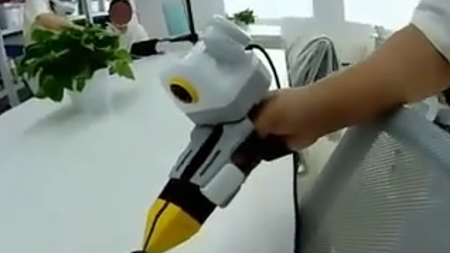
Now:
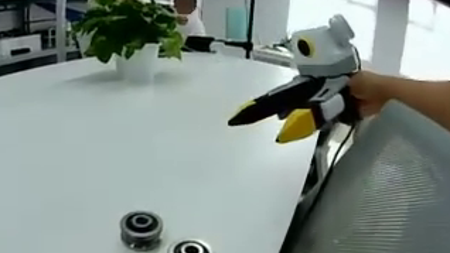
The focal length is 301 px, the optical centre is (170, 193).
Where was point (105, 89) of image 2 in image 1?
[67, 127]
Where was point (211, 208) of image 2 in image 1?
[213, 251]
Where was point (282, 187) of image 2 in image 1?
[274, 202]
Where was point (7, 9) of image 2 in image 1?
out of view
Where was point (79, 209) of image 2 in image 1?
out of view
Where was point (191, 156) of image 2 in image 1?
hidden
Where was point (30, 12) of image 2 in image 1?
out of view
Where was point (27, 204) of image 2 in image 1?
out of view
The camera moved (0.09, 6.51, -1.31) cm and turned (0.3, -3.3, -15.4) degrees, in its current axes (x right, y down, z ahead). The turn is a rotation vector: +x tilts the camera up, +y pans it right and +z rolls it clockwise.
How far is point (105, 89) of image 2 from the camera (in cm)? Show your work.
Match in image 1: (67, 127)
Lens distortion: too large to triangulate
Depth by eye ≈ 81.7 cm
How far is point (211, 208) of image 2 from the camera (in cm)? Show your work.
Match in image 1: (213, 251)
Lens distortion: small
Without the rotation = (213, 251) rotated by (-0.3, 3.3, 15.4) degrees = (213, 265)
Shift in y = 265 − 208 = 57 px
Pixels from centre = 265 − 193 = 72 px
Depth = (focal length × move down − pixels from centre × move ahead) / shift = (301 × 6.51 − 72 × (-1.31)) / 57 = (1959.51 − (-94.32)) / 57 = 2053.83 / 57 = 36.0 cm
